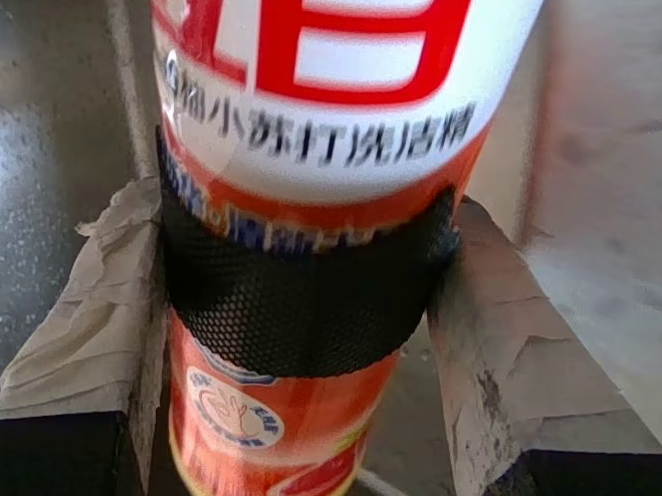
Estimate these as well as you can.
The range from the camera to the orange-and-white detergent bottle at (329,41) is 7.3 centimetres.
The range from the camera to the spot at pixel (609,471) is 8.5 centimetres.
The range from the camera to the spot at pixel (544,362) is 9.9 centimetres.
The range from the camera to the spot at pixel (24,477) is 7.2 centimetres.
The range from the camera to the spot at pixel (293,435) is 13.0 centimetres.
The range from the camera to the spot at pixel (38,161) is 44.8 centimetres.
